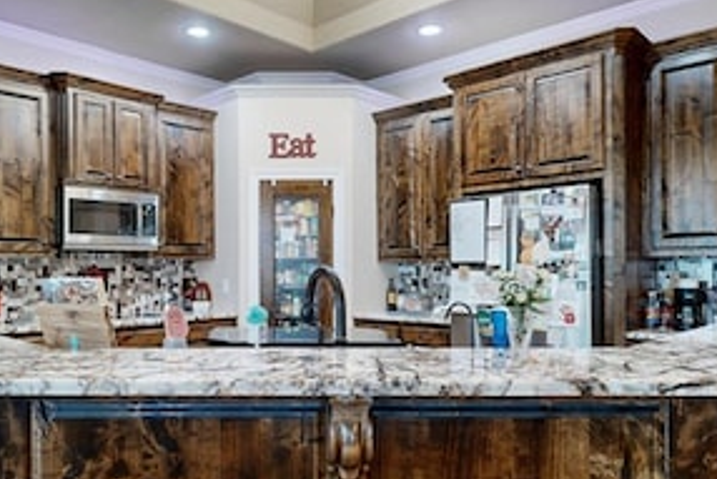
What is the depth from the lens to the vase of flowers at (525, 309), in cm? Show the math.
Opposite edges: (525, 267), (525, 344)
Physical size across the view ≈ 24.2 cm
Apparent size = 344 - 267 = 77 px
Focal length ≈ 650 px
Distance = focal length · physical size / apparent size = 650 · 24.2 / 77 = 204.3 cm
